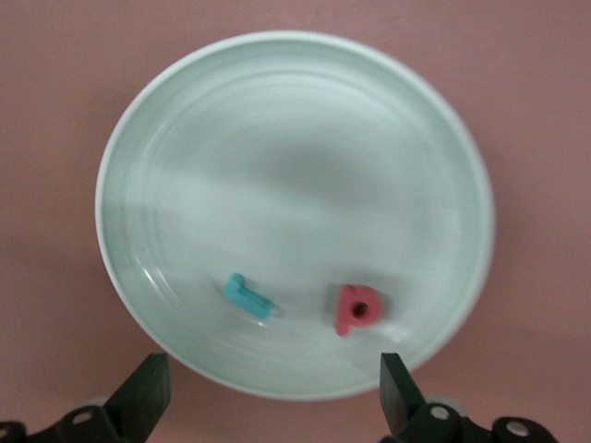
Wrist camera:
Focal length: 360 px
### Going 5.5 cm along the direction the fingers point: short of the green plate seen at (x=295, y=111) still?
No

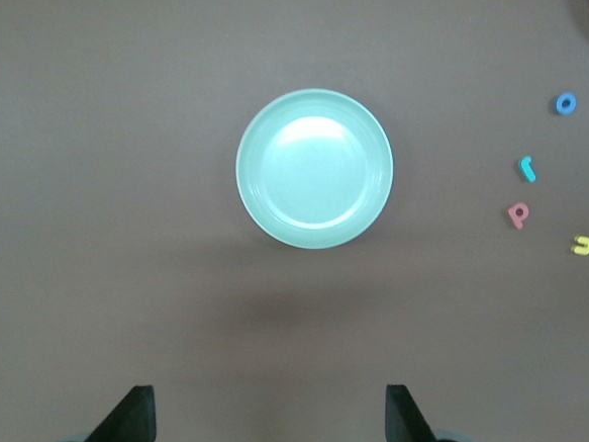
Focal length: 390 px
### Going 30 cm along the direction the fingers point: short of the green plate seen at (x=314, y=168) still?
Yes

